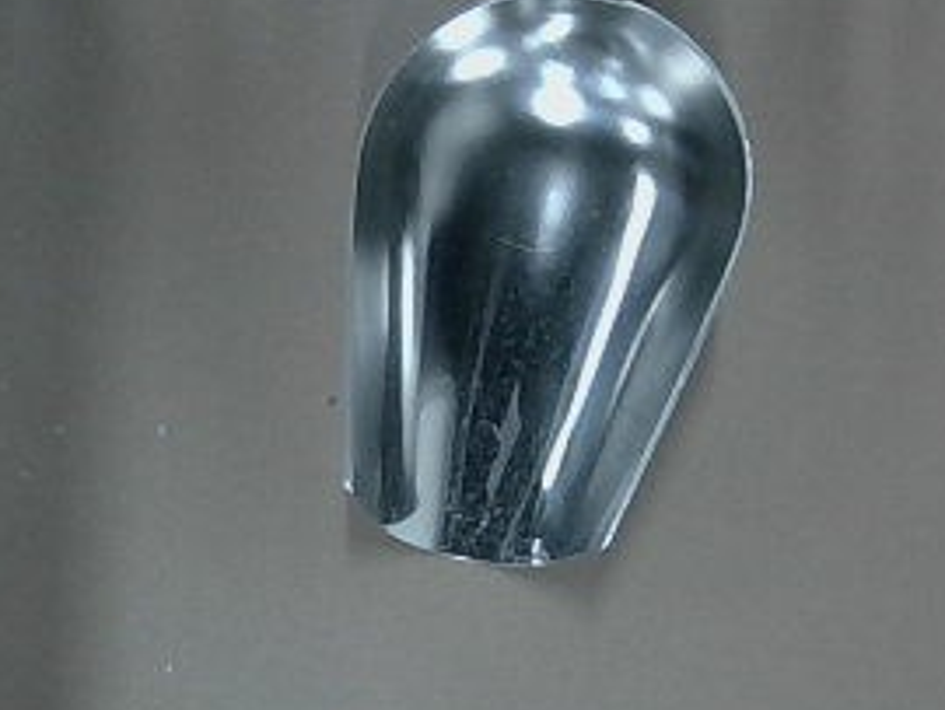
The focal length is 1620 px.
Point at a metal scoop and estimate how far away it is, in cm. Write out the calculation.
Location: (554, 190)
Edge pixels: (397, 72), (729, 91)
Span in the image = √((729 − 397)² + (91 − 72)²) = 333 px
Physical span ≈ 8.2 cm
Distance from the camera = focal length × physical span ÷ span in the image = 1620 × 8.2 ÷ 333 = 39.9 cm
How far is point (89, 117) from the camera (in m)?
0.436
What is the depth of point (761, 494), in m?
0.439
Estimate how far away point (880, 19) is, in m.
0.444
